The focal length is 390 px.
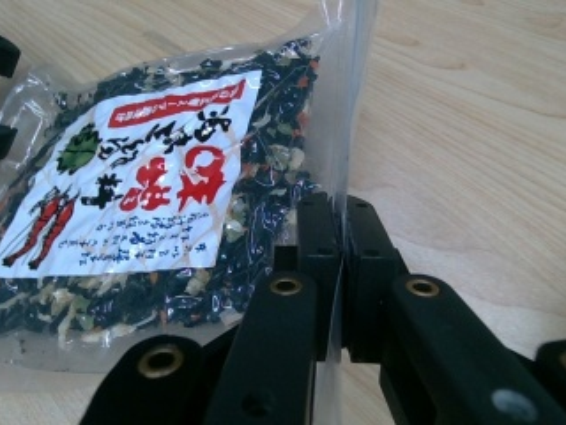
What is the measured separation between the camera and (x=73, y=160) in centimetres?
19.3

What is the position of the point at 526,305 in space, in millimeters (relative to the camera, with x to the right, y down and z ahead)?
(102, 39, 157)

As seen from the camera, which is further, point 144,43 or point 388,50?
point 144,43

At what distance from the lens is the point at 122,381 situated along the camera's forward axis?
55mm

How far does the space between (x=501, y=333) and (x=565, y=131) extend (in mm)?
116

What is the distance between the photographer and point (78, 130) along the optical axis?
203 millimetres

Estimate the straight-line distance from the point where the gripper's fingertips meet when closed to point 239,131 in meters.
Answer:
0.09

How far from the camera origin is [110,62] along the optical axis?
0.26 meters

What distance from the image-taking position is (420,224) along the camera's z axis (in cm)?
18.0

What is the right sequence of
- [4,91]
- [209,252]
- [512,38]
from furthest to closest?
[4,91] > [512,38] > [209,252]

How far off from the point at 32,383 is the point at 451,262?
7.45 inches

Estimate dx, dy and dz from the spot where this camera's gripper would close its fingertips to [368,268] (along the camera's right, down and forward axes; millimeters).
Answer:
(4, 5, -34)

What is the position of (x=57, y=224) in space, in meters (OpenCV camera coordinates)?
(-0.103, 0.005, 0.180)

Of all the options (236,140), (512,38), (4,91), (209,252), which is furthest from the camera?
(4,91)

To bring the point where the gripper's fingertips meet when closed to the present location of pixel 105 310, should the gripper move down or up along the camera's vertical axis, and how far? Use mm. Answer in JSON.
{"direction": "down", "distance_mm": 34}

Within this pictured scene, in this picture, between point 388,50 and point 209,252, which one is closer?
point 209,252

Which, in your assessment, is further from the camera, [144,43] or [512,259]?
[144,43]

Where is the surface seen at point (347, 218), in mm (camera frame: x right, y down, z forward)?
(16, 2, 97)

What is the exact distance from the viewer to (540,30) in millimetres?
229

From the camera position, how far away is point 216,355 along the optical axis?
6.5 cm

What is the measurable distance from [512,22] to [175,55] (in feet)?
0.71

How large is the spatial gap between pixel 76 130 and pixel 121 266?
86 millimetres

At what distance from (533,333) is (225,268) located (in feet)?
0.42

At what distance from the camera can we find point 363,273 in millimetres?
78

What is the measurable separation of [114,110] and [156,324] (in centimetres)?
11.6

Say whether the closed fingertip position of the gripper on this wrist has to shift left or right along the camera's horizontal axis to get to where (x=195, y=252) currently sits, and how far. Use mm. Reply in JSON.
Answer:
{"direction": "left", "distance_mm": 49}

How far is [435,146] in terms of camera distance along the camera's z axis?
19.9 centimetres
